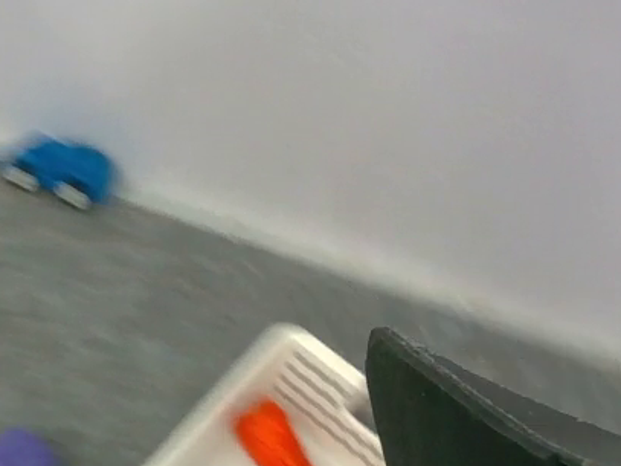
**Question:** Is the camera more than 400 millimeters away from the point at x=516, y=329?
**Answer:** Yes.

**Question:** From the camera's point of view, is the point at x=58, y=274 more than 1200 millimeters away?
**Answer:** No.

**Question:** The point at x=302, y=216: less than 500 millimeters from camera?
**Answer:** No.

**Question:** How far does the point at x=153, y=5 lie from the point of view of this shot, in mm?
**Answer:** 458 millimeters.

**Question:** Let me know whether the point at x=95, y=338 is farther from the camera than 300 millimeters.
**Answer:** Yes.

